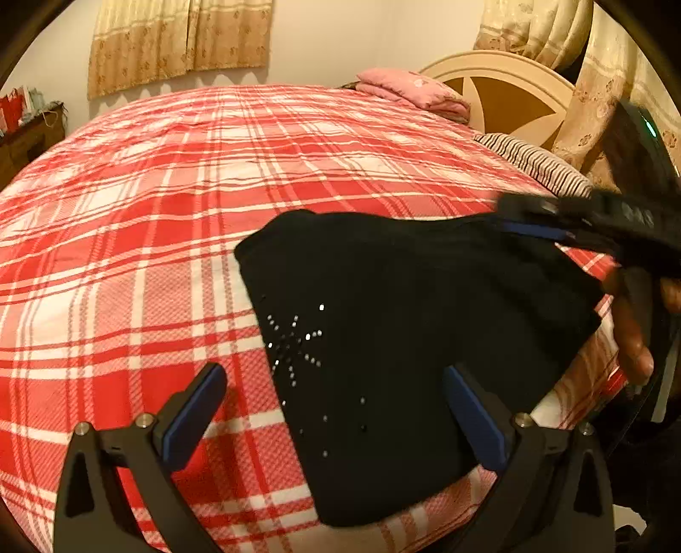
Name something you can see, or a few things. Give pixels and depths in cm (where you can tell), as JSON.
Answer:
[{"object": "cream headboard", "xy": [511, 89]}, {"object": "striped pillow", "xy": [536, 164], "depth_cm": 58.8}, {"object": "pink folded blanket", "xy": [409, 92], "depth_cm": 93.8}]

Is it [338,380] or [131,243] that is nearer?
[338,380]

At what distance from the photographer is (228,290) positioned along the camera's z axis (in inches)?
5.75

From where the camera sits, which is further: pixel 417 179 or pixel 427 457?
pixel 417 179

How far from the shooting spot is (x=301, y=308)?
0.124 meters

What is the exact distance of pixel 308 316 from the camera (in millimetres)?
122

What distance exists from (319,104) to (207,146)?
475 mm

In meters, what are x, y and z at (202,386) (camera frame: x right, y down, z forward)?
(-0.049, 0.037, 0.085)

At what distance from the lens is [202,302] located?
0.452 ft

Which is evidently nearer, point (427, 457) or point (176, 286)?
point (427, 457)

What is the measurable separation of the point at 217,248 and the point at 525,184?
0.705 metres

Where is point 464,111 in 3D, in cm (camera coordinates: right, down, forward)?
(69.8, -94.7, 100.7)

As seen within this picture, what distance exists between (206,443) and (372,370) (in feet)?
0.276

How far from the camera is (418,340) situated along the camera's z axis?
122 millimetres

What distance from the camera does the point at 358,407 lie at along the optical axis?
10.3 centimetres

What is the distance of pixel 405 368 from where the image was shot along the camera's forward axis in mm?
114

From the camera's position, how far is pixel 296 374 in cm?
11.0

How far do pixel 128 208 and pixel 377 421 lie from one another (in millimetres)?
262
